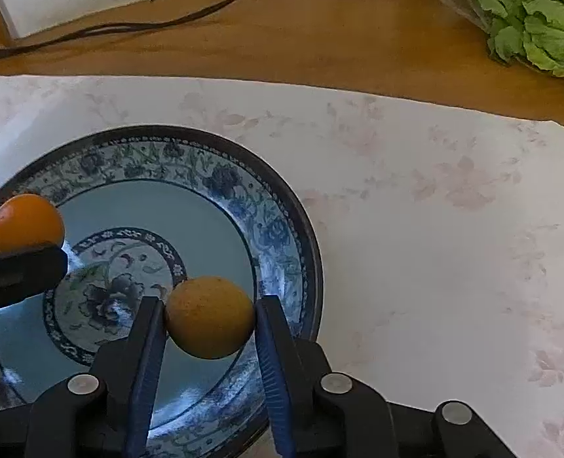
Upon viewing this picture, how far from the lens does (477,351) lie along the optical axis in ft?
0.484

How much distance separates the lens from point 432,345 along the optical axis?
0.151 m

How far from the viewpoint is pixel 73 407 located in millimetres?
68

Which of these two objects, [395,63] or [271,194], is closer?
[271,194]

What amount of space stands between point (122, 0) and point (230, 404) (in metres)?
0.405

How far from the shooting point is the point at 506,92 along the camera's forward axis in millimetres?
254

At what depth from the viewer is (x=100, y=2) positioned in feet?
1.145

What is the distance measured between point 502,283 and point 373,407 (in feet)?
0.391

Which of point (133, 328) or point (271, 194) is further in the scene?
point (271, 194)

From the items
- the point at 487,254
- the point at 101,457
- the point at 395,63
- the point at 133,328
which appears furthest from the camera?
the point at 395,63

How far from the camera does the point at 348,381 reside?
0.085 m

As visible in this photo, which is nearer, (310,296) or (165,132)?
(310,296)

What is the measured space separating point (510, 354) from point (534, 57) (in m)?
0.253

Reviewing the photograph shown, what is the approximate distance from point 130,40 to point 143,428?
1.085ft

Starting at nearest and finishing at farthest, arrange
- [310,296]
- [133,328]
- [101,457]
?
[101,457] → [133,328] → [310,296]

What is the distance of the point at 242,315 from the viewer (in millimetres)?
118

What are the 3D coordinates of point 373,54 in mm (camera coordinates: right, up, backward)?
(72, 128, -279)

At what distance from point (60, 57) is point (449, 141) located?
32.7cm

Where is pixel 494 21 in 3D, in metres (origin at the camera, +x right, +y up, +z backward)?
(0.190, 0.170, -0.279)

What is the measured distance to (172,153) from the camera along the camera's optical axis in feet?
0.644

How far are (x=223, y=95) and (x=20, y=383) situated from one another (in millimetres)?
206

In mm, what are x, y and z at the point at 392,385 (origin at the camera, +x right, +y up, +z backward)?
(44, -59, -144)

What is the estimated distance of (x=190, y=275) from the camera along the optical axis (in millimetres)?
166
